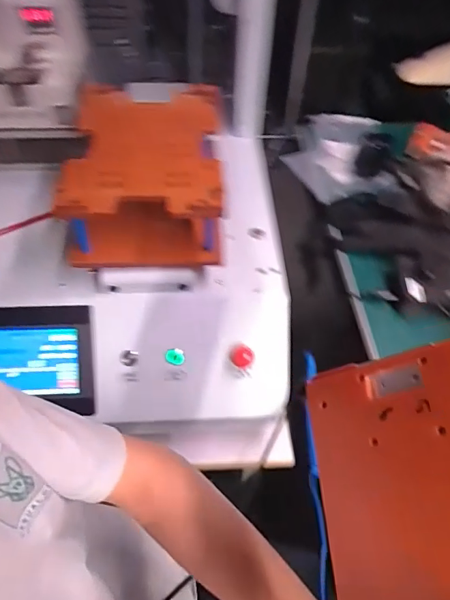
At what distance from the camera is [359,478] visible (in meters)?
0.249

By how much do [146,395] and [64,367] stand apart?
11.2 centimetres

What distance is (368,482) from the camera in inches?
9.64

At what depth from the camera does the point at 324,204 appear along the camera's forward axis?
68.7 cm

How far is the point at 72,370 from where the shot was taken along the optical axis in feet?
1.952

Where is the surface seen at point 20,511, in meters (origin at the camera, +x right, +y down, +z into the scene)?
(-0.140, 0.145, 0.317)

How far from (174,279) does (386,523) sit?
412 millimetres

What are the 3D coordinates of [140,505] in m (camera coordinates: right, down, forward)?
(-0.071, 0.173, 0.389)

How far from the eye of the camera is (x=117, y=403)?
1.988 feet

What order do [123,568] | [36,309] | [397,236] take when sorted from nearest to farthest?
[123,568] < [36,309] < [397,236]

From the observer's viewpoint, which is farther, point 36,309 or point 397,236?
point 397,236

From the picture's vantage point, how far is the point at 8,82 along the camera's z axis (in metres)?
0.592

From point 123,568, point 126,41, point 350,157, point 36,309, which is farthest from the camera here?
point 126,41

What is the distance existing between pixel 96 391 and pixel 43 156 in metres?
0.364

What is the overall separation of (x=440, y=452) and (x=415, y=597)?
6.7cm

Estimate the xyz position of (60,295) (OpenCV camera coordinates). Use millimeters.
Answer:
(-212, -6, 594)

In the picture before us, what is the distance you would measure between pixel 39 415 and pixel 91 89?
17.94 inches

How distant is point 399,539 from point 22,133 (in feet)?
2.124

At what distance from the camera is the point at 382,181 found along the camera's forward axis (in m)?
0.722

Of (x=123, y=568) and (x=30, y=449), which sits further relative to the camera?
(x=123, y=568)

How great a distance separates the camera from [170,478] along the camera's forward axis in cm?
38.6

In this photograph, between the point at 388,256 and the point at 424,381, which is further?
the point at 388,256

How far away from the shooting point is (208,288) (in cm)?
59.5
